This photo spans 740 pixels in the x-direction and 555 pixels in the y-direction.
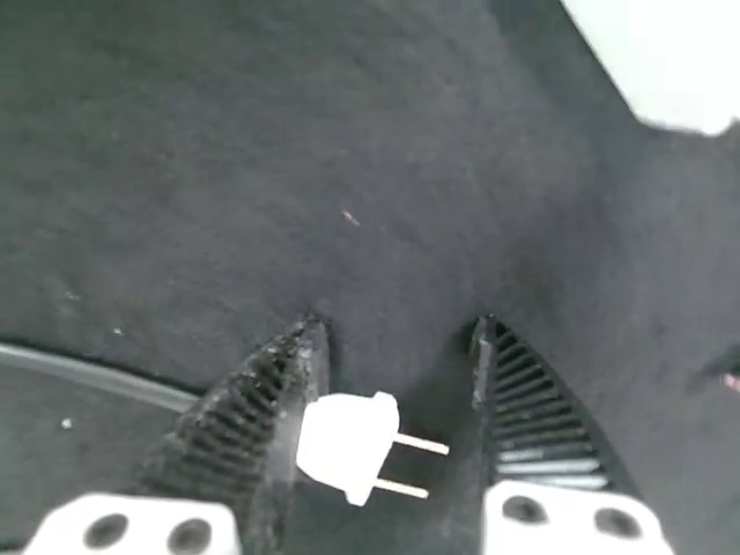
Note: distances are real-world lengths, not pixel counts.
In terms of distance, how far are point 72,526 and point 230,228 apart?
52 mm

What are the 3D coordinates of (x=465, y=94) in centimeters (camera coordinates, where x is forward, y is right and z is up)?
(9.7, 1.9, 3.2)

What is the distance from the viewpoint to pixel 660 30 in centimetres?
8.1

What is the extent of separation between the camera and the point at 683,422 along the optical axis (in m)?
0.14

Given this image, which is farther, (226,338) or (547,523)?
(226,338)

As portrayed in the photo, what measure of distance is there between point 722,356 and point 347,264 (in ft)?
0.33

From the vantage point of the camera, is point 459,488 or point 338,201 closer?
point 338,201

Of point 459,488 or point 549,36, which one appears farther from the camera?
point 459,488

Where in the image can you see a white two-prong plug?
[345, 444]

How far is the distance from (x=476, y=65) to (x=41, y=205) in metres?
0.08

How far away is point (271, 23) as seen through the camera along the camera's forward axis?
8.6 centimetres

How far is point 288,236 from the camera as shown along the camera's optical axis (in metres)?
0.10

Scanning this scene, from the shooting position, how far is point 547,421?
3.57 inches

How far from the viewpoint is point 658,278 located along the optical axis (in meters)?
0.12

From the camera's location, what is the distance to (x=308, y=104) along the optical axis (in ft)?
0.30

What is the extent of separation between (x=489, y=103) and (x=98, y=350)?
0.09 meters

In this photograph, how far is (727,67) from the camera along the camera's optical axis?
3.23 inches

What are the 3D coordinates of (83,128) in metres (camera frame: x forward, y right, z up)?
(0.087, -0.046, 0.023)
